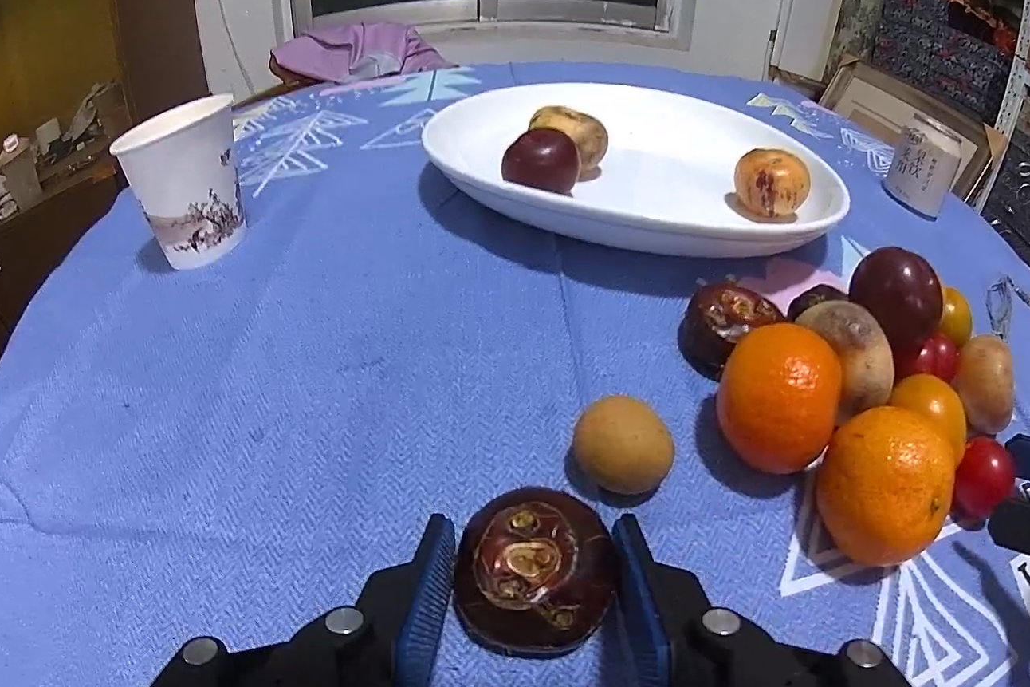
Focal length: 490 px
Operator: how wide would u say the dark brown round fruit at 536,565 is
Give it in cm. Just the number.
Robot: 3.7
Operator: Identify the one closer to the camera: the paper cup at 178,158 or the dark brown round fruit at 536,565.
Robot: dark brown round fruit
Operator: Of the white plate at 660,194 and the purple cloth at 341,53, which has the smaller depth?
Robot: white plate
